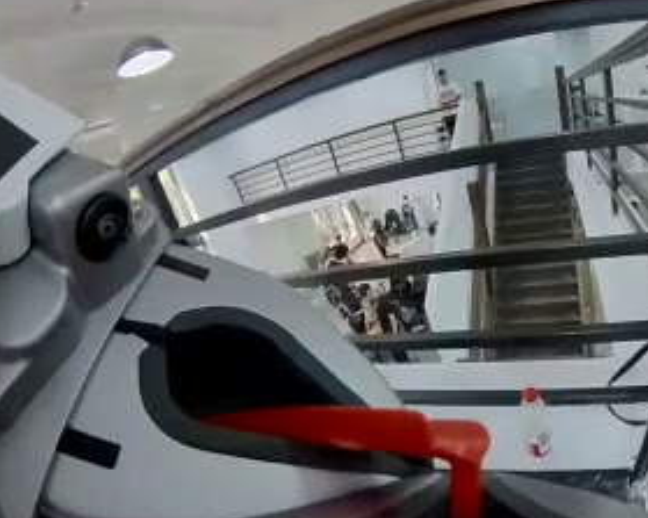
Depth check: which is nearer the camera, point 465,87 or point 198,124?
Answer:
point 198,124
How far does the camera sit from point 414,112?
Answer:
about 644.5 cm
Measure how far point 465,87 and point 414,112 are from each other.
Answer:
about 113.8 cm
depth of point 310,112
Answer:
about 730.7 cm
